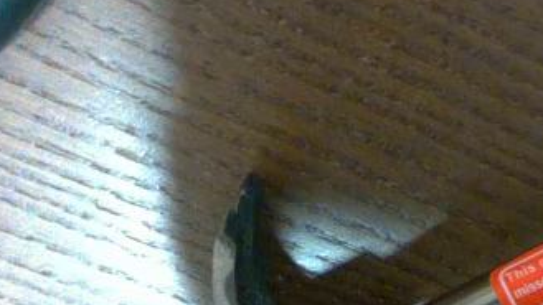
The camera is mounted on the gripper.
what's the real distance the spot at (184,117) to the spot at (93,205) 21 millimetres
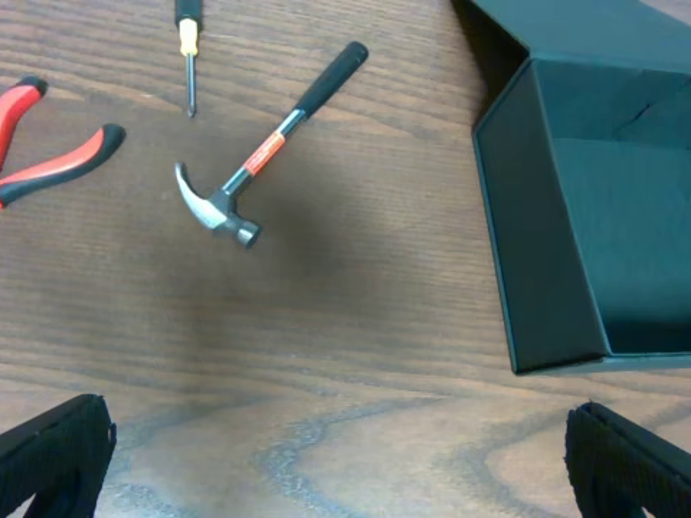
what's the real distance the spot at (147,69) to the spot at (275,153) 105 millimetres
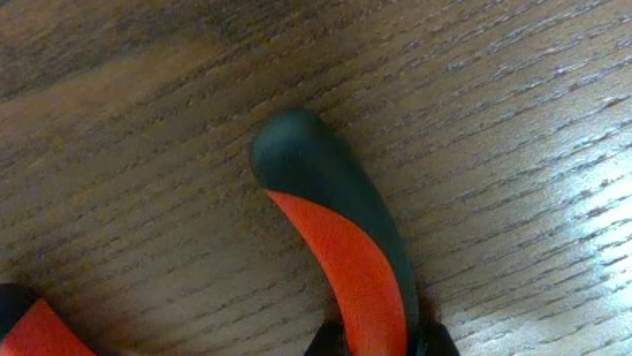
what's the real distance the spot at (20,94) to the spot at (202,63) 29 millimetres
